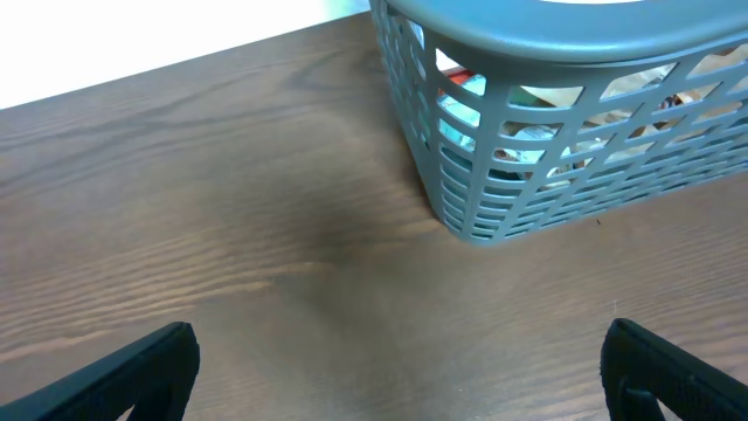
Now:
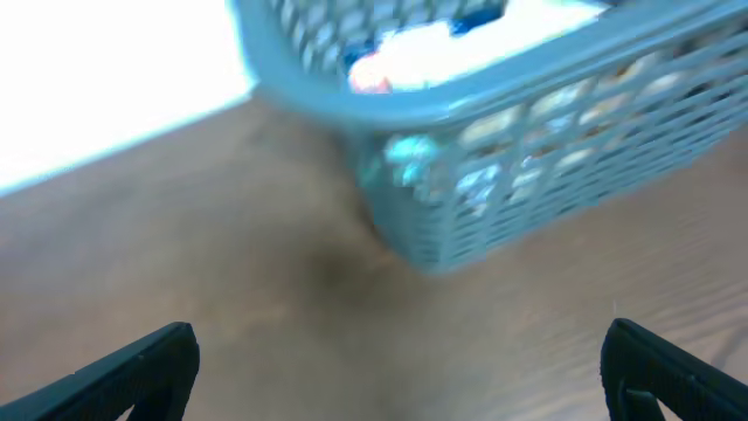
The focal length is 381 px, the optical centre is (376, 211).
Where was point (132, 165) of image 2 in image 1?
[161, 96]
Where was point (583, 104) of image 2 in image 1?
[745, 68]
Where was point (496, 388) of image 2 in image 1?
[533, 373]
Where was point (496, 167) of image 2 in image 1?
[607, 136]
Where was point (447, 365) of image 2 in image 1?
[483, 343]
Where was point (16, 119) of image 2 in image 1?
[42, 31]
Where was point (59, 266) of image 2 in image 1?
[81, 193]
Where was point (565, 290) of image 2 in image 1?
[616, 281]
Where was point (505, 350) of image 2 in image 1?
[547, 335]
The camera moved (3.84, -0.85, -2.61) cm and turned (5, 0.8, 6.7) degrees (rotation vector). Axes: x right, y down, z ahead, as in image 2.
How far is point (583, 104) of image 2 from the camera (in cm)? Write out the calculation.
Same point in image 1: (745, 68)
Lens distortion: small
Without the rotation = (745, 68) rotated by (-5, -0.8, -6.7) degrees = (707, 67)
Disparity in x = 707 - 583 = 124 px
Pixels from centre = 707 - 376 = 331 px
Depth = (focal length × move right - pixels from centre × move ahead) / disparity = (381 × 3.84 - 331 × (-2.61)) / 124 = (1463.04 - (-863.91)) / 124 = 2326.95 / 124 = 18.8 cm
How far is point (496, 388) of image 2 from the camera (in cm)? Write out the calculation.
Same point in image 1: (533, 373)
Lens distortion: small
Without the rotation = (533, 373) rotated by (-5, -0.8, -6.7) degrees = (553, 392)
Disparity in x = 553 - 496 = 57 px
Pixels from centre = 553 - 376 = 177 px
Depth = (focal length × move right - pixels from centre × move ahead) / disparity = (381 × 3.84 - 177 × (-2.61)) / 57 = (1463.04 - (-461.97)) / 57 = 1925.01 / 57 = 33.8 cm
